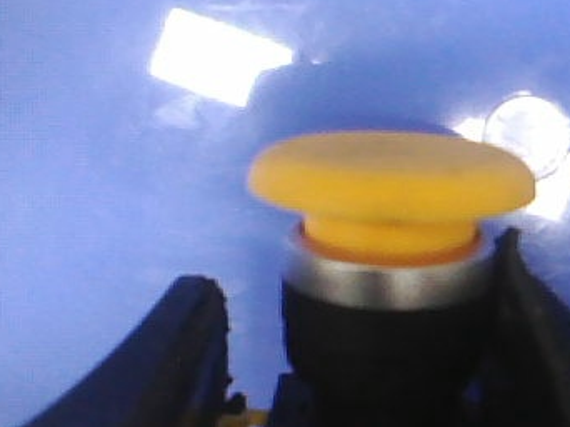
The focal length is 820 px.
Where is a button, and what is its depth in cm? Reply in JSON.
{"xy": [389, 219], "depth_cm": 10.8}
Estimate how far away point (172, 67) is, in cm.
14.7
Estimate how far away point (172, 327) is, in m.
0.104
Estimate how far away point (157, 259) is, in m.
0.149
